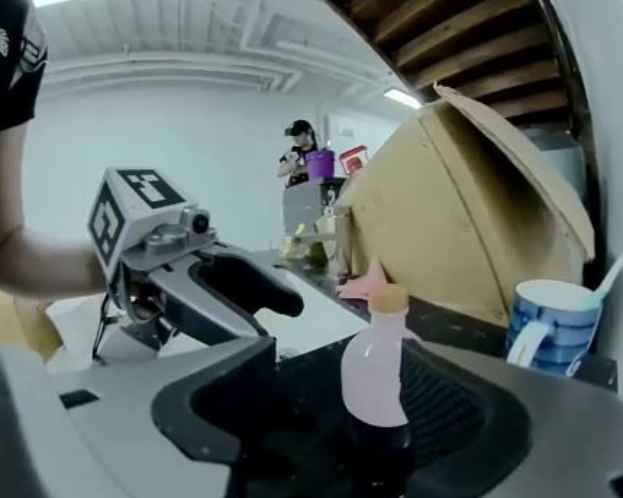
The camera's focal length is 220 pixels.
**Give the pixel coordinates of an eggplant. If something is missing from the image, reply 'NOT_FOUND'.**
NOT_FOUND

**How far would I have to move to get from pixel (x=255, y=199) to the bottle located at (x=377, y=366) in a straight line? A rough figure will do. If something is missing from the image, reply 'NOT_FOUND'.**
Around 2.7m

